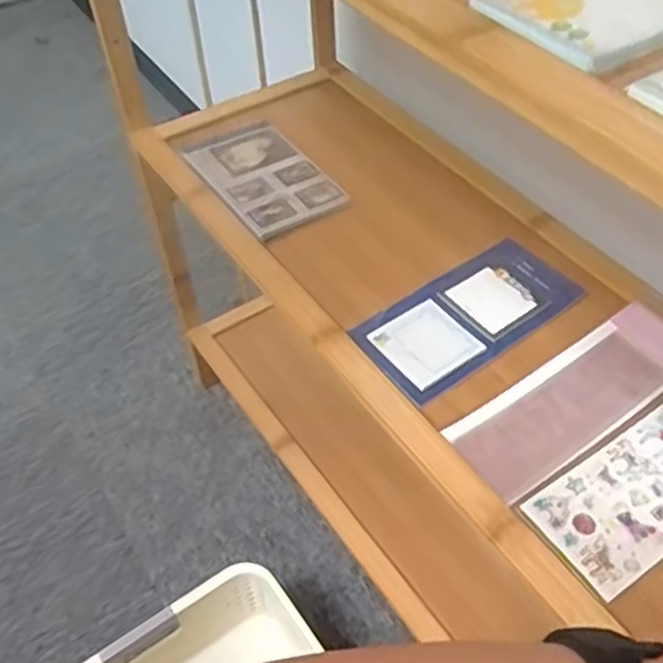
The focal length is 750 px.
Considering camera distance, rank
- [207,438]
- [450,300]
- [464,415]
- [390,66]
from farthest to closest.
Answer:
[207,438]
[390,66]
[450,300]
[464,415]

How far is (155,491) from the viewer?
0.877 m

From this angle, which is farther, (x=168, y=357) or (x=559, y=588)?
(x=168, y=357)

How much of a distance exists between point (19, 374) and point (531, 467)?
0.775m

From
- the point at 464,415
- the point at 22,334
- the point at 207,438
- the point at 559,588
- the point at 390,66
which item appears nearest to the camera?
the point at 559,588

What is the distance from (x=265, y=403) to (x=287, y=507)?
4.79 inches

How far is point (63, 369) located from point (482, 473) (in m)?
0.711

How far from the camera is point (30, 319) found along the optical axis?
1063 mm

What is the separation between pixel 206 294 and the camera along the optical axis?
1074 millimetres

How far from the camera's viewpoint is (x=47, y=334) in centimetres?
104.6

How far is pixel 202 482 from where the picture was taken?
888 millimetres

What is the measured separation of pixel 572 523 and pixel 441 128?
0.511m

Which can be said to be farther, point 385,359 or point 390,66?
point 390,66

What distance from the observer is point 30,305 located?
3.530 ft

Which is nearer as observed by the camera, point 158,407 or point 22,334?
point 158,407

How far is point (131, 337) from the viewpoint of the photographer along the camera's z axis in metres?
1.044

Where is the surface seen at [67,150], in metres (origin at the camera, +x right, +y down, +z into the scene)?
(-0.461, -0.317, 1.332)

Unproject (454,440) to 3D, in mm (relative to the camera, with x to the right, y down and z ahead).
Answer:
(78, 69, 472)

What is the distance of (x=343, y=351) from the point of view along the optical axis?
51.2cm

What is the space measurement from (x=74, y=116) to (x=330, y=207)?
3.179 feet

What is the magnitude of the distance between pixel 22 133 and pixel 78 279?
0.401m

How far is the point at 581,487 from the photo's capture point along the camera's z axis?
44.4 cm

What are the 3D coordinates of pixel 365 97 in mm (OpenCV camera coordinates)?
(34, -231, 729)
